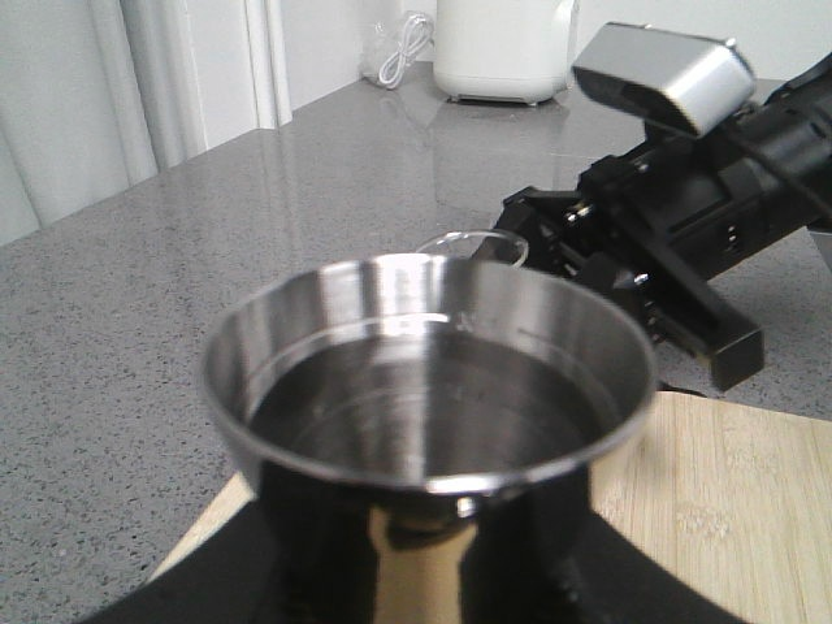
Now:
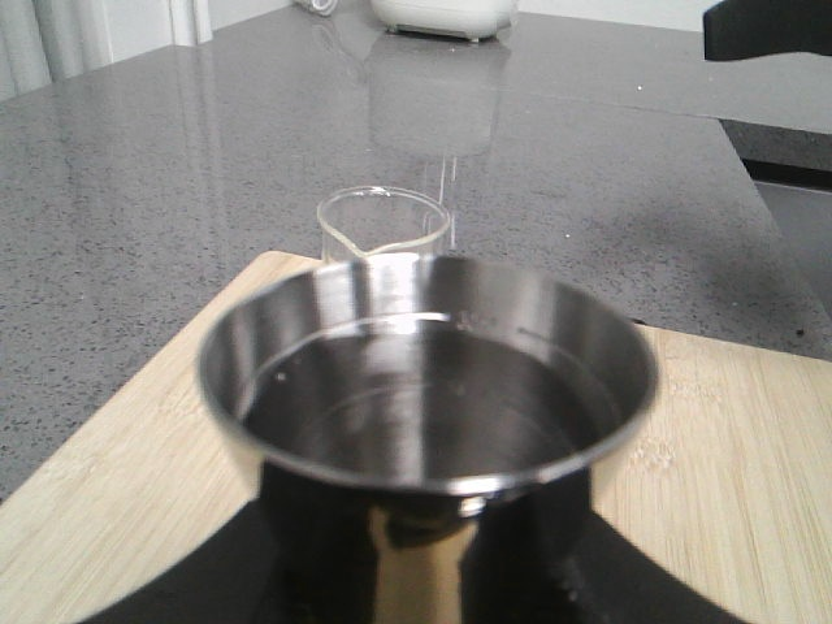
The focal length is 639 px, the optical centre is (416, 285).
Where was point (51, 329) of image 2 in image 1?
[180, 406]
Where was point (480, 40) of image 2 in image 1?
[538, 104]
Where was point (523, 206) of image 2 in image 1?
hidden
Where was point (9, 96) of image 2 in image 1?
[124, 188]
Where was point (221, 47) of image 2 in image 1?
[300, 127]
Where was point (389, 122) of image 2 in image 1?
[455, 195]
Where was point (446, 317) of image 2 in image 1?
moved
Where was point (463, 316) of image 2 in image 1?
moved
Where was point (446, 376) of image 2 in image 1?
moved
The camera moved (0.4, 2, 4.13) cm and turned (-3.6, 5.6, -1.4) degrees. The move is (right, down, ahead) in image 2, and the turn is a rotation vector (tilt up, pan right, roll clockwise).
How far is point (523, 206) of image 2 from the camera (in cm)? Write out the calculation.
Same point in image 1: hidden, so can't triangulate
Estimated depth ≈ 45.4 cm
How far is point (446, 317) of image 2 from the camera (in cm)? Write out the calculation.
Same point in image 1: it moved, so can't triangulate
Estimated depth ≈ 11.1 cm
